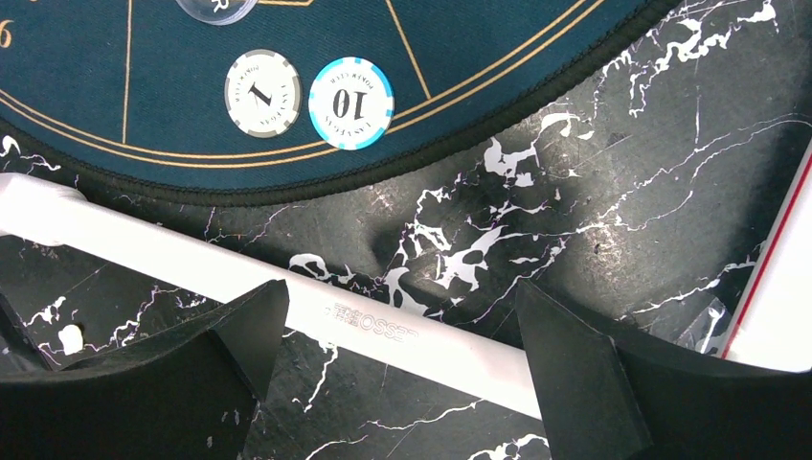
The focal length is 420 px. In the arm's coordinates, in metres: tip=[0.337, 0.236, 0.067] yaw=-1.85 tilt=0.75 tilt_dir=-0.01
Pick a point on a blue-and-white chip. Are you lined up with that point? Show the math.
Blue-and-white chip: pixel (350, 103)
Spot straight below the gripper: (426, 258)
Error right in the image ≈ -0.033 m
Error up in the image ≈ 0.072 m
Image right, in the arm's axes = (cos(yaw), sin(yaw)) = (cos(-1.85), sin(-1.85)) = (-0.276, -0.961)
Image up, in the arm's axes = (-sin(yaw), cos(yaw)) = (0.961, -0.276)
Move = error right × image right + error up × image up = -0.033 × (-0.276, -0.961) + 0.072 × (0.961, -0.276) = (0.078, 0.012) m
Target = tip + move = (0.337, 0.236) + (0.078, 0.012) = (0.415, 0.248) m
Length of the move = √(0.078² + 0.012²) = 0.079 m
Lined up (within 0.02 m)? 0.079 ≥ 0.02, so no
